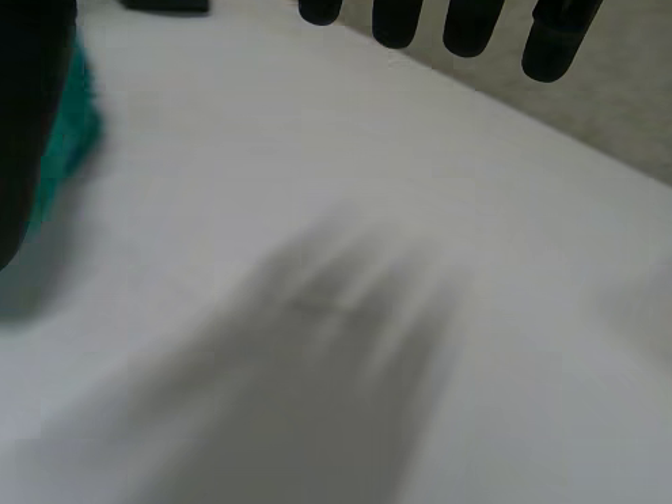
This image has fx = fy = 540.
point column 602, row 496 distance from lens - 21.5 cm.
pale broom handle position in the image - Pale broom handle not visible.
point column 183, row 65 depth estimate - 40.4 cm.
